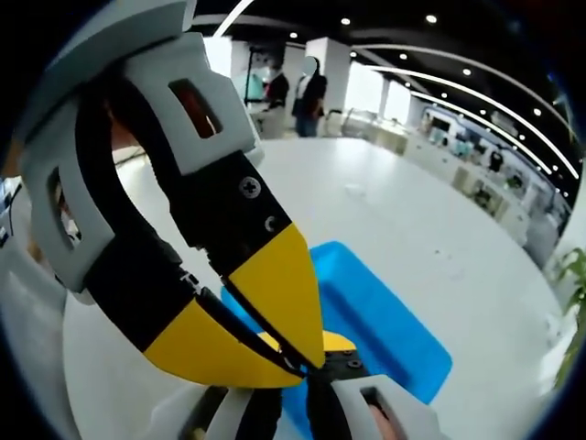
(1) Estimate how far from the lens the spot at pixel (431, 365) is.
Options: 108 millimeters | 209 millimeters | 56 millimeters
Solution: 108 millimeters
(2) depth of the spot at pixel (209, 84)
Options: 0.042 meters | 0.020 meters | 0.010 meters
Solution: 0.042 meters
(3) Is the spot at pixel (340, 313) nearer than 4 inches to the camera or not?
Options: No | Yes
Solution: No
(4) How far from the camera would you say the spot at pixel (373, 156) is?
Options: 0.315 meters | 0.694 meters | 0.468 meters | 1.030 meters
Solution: 0.694 meters
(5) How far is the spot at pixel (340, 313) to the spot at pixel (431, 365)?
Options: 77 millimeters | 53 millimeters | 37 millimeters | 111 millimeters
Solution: 111 millimeters
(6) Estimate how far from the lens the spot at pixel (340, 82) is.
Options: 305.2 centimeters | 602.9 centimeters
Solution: 305.2 centimeters
